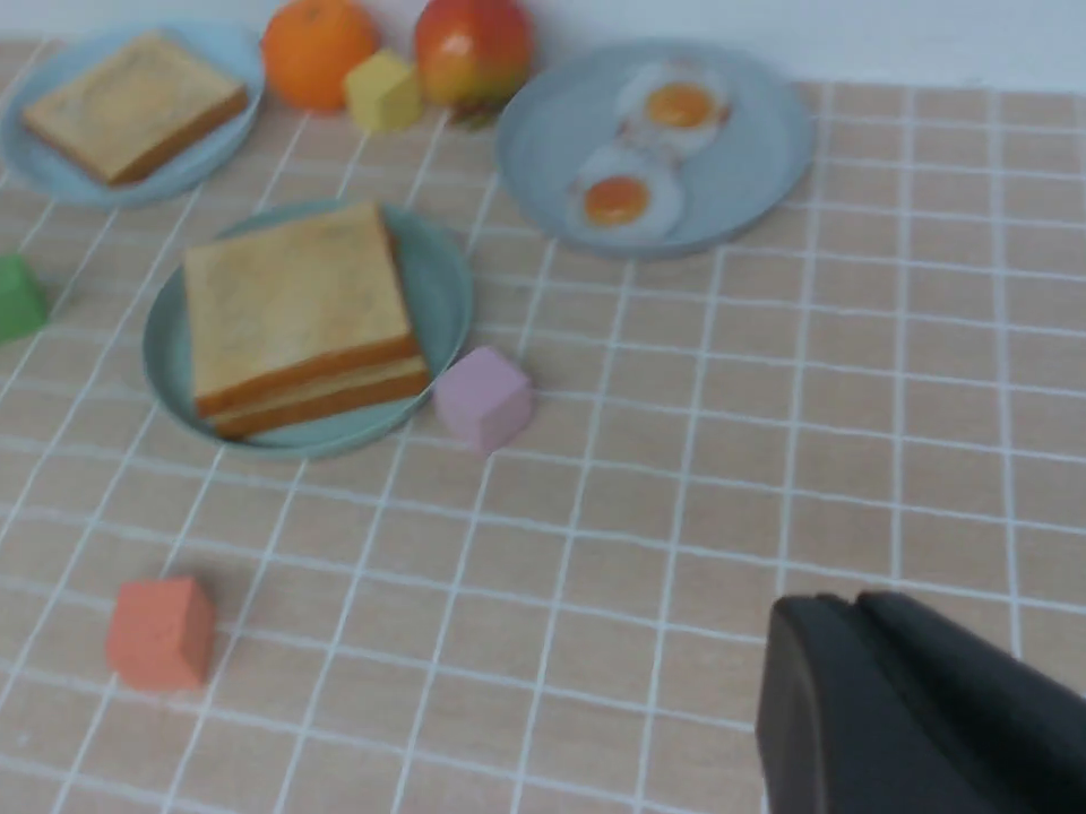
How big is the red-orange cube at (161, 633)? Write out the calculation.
Actual size ≈ 5.2 cm
Edges: (161, 579), (161, 692)
Apparent size = 692 - 579 = 113 px
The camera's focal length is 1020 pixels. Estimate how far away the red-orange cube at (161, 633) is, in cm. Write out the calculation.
Depth = focal length · actual size / apparent size = 1020 · 5.2 / 113 = 46.9 cm
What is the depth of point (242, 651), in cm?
48.2
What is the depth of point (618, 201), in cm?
60.5
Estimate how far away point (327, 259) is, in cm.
55.7
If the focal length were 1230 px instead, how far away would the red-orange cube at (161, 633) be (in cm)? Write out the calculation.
Depth = focal length · actual size / apparent size = 1230 · 5.2 / 113 = 56.6 cm
